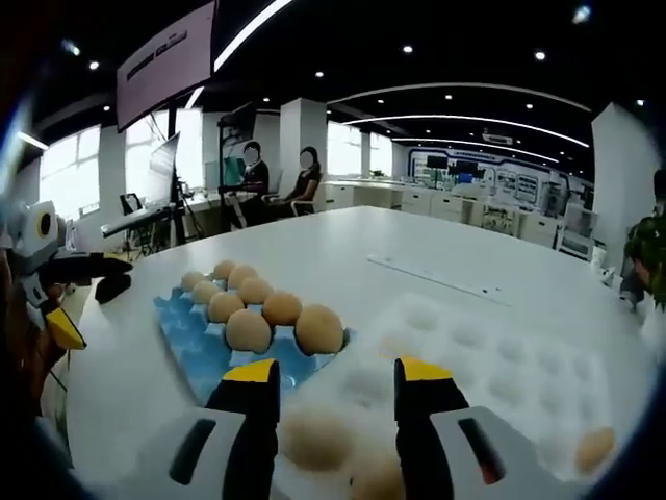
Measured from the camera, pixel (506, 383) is five inches away.
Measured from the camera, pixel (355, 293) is thirteen inches away.
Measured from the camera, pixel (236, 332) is six inches away.
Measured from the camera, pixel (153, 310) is ten inches away.
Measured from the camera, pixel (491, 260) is seventeen inches away.
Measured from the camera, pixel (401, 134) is two hundred twenty-nine inches away.
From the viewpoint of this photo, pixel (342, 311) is eleven inches away.
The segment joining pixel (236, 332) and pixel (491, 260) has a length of twenty-one inches.
